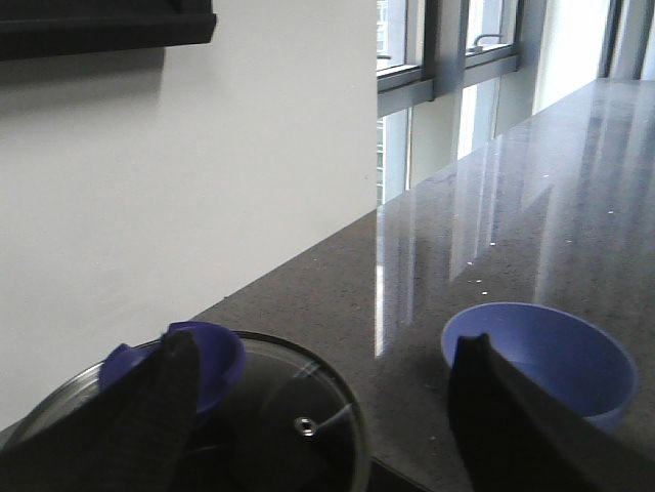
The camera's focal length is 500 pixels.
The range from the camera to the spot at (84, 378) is 0.276 meters.
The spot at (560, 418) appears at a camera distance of 0.080 meters.
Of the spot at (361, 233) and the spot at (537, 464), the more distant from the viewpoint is the spot at (361, 233).
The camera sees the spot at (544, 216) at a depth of 0.808 meters.
